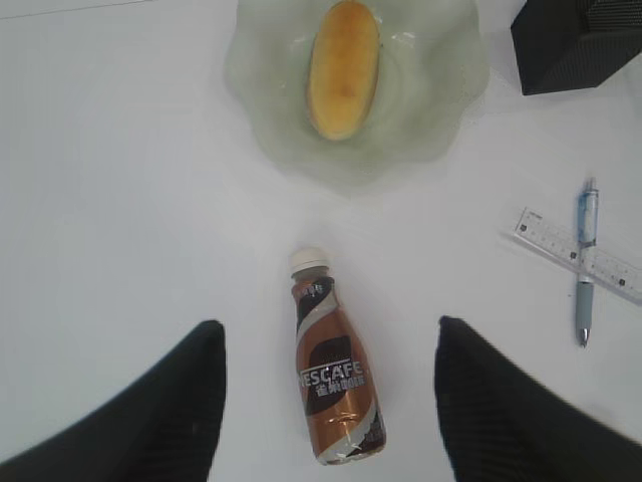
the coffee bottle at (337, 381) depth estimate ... 37 centimeters
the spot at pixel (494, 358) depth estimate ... 10 centimeters
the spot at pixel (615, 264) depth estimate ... 44 centimeters
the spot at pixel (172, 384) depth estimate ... 9 centimeters
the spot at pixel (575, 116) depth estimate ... 46 centimeters
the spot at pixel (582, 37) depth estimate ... 36 centimeters
